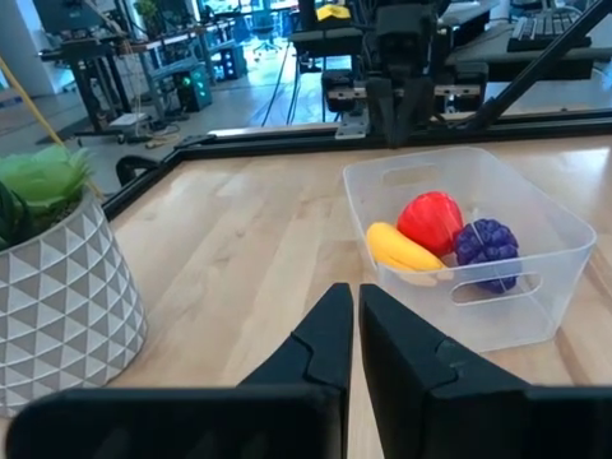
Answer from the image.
what depth is the spot at (250, 36) at
In centimetres, please.

460.4

Along the viewing direction, how far away is the spot at (189, 186) (centimetres)?

64.6

Tell me if the spot at (450, 59) is beyond 40 cm from the camera.

yes

For this photo, is the spot at (175, 239) or the spot at (63, 75) closer to the camera?

spot at (175, 239)

